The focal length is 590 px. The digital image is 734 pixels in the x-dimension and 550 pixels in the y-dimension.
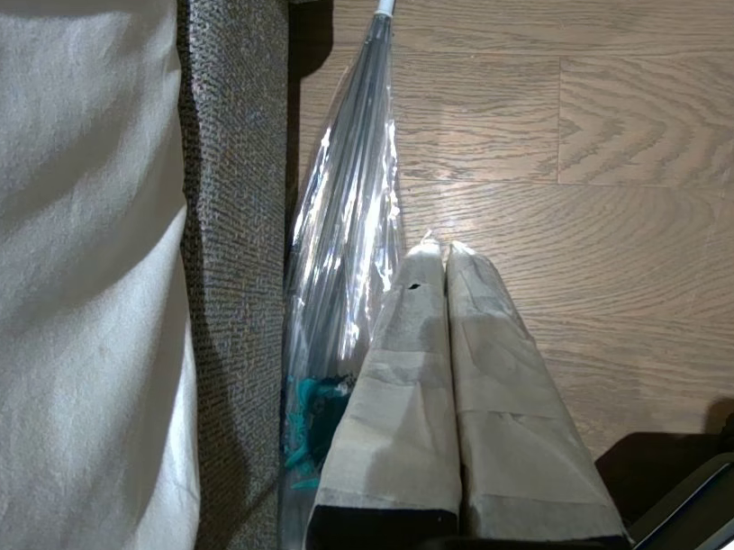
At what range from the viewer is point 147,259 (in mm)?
236

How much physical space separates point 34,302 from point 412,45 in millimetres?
519

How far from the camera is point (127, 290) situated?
0.721 feet

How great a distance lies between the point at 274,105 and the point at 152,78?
0.676ft

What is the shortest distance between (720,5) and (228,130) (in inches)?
21.38

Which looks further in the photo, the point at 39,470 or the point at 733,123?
the point at 733,123

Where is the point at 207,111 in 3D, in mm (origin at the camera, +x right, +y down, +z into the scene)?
(-79, -81, 296)

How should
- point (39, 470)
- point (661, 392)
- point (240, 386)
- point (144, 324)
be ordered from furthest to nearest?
point (661, 392)
point (240, 386)
point (144, 324)
point (39, 470)

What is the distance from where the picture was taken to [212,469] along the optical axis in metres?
0.30

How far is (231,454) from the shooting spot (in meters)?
0.34

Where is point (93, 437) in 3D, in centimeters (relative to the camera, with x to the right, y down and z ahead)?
(-8.6, 5.1, 18.5)

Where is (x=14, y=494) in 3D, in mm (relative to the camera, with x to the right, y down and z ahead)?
(-91, 57, 152)

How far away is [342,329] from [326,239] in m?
0.09

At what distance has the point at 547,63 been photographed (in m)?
0.59

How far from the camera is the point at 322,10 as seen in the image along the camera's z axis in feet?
2.01

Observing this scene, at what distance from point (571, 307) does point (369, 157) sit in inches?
9.91

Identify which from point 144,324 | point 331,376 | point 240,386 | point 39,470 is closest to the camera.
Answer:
point 39,470

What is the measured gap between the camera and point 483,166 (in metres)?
0.59

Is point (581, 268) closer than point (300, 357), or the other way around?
point (300, 357)

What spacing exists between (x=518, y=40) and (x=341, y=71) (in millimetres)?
183

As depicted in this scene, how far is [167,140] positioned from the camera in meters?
0.25

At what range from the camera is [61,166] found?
175 mm
